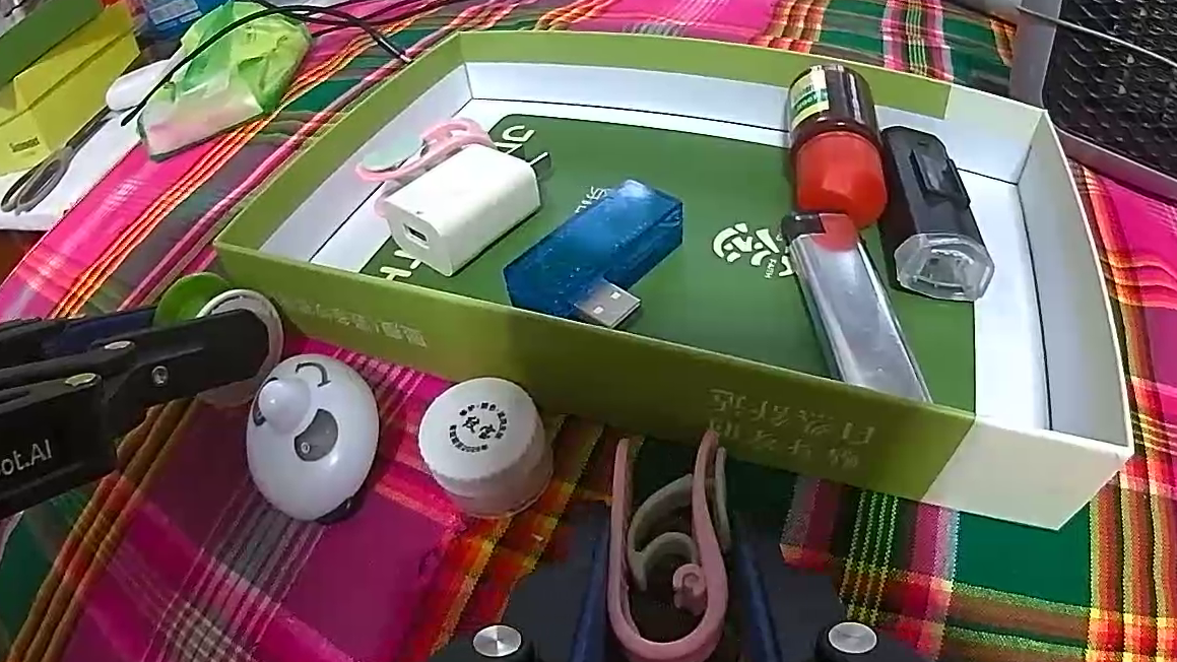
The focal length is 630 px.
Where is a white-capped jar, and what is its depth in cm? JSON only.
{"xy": [487, 445], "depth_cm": 12.3}
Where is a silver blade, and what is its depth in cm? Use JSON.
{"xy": [858, 313], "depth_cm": 15.3}
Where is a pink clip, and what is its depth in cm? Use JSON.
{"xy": [663, 651], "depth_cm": 10.1}
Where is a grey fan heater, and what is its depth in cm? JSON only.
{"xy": [1148, 38], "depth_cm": 16.2}
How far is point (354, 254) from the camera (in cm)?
19.0
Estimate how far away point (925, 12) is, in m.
0.345
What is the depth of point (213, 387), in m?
0.130
